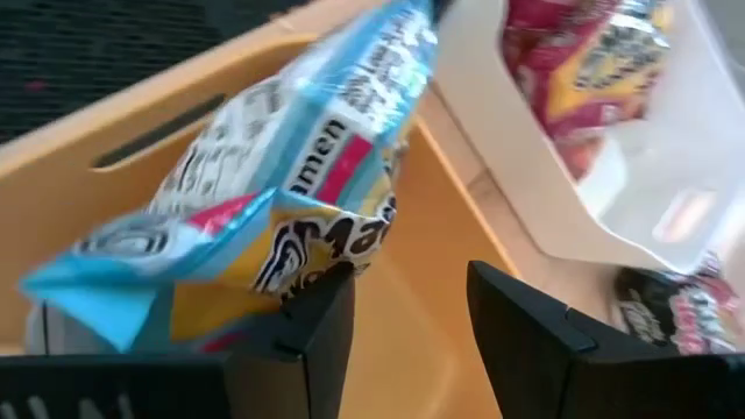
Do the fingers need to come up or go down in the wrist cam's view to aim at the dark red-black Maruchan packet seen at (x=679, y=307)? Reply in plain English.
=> For pointing at the dark red-black Maruchan packet seen at (x=679, y=307), the required shift in the wrist image is down.
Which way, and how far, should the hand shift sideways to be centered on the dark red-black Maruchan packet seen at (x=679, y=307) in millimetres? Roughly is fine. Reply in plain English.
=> Measured left/right from the fingertips, the dark red-black Maruchan packet seen at (x=679, y=307) sits 189 millimetres to the right.
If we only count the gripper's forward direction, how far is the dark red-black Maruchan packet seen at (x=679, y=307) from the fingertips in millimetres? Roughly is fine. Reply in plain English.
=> Measured along the approach axis, the fingertips are short of the dark red-black Maruchan packet seen at (x=679, y=307) by 113 millimetres.
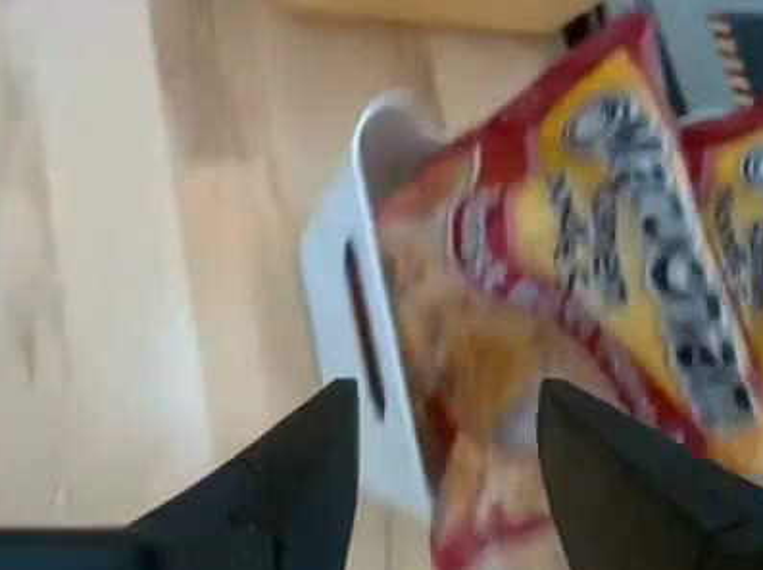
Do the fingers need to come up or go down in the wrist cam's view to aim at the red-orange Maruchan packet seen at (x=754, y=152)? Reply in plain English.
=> For pointing at the red-orange Maruchan packet seen at (x=754, y=152), the required shift in the wrist image is up.
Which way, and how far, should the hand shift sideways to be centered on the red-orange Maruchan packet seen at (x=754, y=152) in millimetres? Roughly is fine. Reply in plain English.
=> Measured left/right from the fingertips, the red-orange Maruchan packet seen at (x=754, y=152) sits 134 millimetres to the right.
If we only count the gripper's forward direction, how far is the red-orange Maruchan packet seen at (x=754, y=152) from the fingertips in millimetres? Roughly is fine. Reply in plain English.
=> Measured along the approach axis, the fingertips are short of the red-orange Maruchan packet seen at (x=754, y=152) by 156 millimetres.
